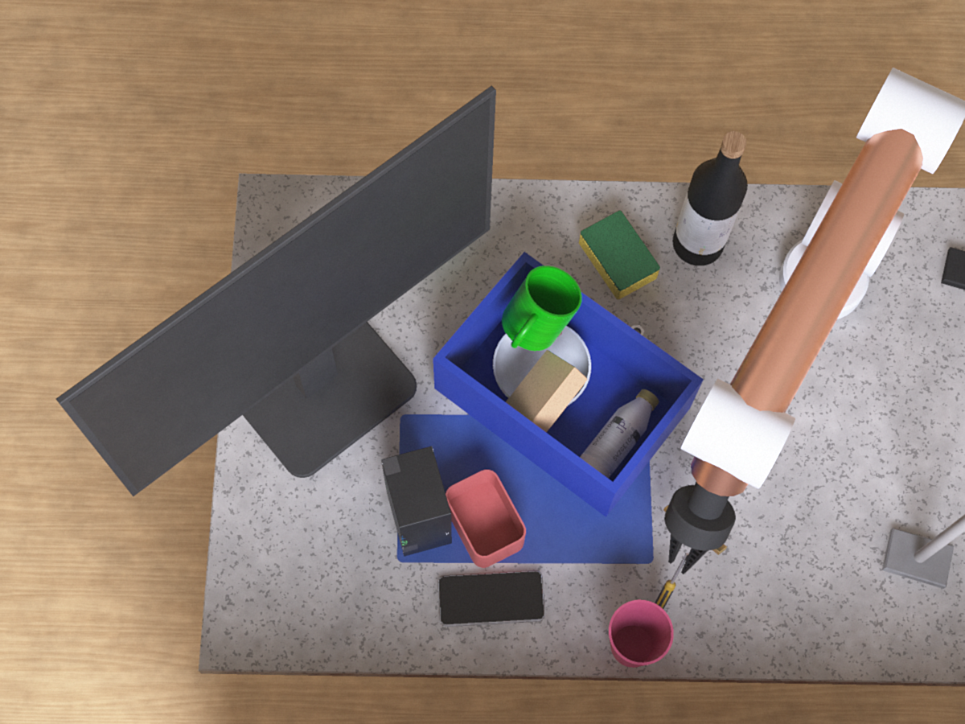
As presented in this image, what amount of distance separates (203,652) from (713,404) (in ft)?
2.474

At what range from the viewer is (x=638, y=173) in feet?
9.550

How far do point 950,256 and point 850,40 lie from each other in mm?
1045

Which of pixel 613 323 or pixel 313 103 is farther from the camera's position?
pixel 313 103

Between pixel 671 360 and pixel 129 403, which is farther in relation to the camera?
pixel 671 360

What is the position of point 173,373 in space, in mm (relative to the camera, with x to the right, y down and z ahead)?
(-347, 13, 1636)

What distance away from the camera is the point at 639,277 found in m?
2.075

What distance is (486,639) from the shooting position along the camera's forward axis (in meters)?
1.931

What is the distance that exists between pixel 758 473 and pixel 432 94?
1.511 m

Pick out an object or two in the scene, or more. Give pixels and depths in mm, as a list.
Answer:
- cup (640, 633): 1933 mm
- bottle (712, 204): 1948 mm

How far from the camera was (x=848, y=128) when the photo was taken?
2.954 meters

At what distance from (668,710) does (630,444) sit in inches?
29.82

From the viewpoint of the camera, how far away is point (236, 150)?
2915 mm

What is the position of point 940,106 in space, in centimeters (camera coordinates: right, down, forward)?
(54.3, -30.3, 172.8)

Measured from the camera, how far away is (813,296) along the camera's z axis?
1.708 metres

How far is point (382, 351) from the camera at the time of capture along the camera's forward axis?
2.061m

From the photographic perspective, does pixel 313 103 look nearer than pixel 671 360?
No

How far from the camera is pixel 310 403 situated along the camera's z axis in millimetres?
2032
